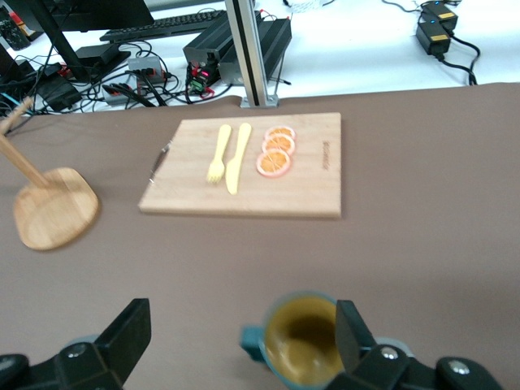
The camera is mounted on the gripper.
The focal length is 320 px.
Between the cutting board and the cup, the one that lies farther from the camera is the cutting board.
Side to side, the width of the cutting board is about 0.33 meters.
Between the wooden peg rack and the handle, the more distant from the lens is the wooden peg rack.
